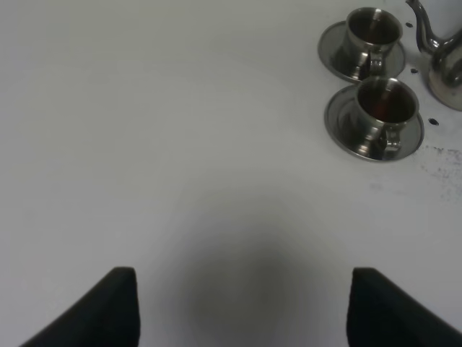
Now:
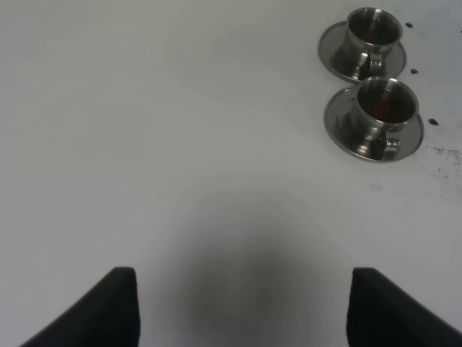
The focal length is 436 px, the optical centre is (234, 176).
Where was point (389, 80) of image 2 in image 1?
[389, 80]
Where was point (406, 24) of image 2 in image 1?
[406, 23]
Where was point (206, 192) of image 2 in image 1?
[207, 192]
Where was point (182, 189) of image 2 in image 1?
[183, 189]
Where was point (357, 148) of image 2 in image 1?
[358, 148]
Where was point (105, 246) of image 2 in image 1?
[106, 246]
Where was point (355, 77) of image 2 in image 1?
[355, 77]
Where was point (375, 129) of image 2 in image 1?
[376, 129]
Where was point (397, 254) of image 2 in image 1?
[398, 254]
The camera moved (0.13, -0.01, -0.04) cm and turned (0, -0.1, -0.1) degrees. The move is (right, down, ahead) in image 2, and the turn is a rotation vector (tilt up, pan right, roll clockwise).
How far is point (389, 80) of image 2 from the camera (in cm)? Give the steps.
Match in image 1: (389, 80)
Lens distortion: small
Without the rotation = (389, 80) rotated by (0, 0.1, 0.1) degrees = (390, 80)
Shift in x = 390 - 389 = 1 px, too small to triangulate
Depth ≈ 45.6 cm
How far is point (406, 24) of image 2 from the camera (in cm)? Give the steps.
Match in image 1: (406, 23)
Lens distortion: small
Without the rotation = (406, 23) rotated by (0, 0.1, 0.1) degrees = (407, 23)
Shift in x = 407 - 406 = 1 px, too small to triangulate
Depth ≈ 60.5 cm
